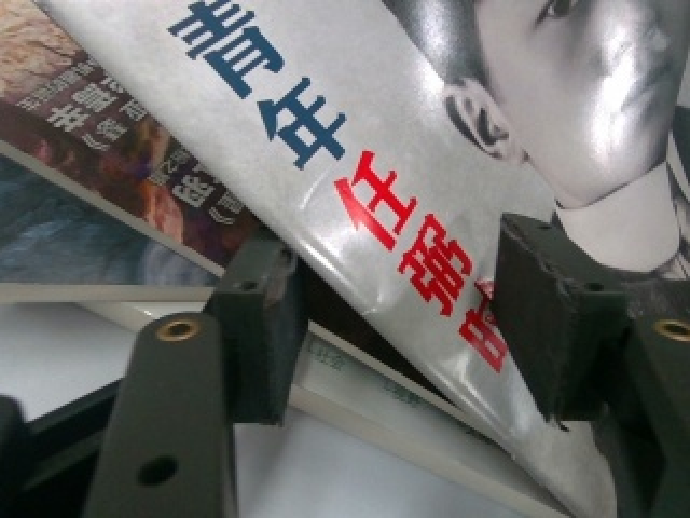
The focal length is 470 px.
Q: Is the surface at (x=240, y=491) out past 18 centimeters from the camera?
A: no
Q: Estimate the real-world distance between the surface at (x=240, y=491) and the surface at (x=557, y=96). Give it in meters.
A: 0.130
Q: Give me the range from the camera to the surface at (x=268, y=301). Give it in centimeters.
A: 7.0
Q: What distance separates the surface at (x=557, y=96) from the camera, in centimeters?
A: 12.1
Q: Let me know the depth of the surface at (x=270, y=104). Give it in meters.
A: 0.081
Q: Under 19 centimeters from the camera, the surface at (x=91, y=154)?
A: yes
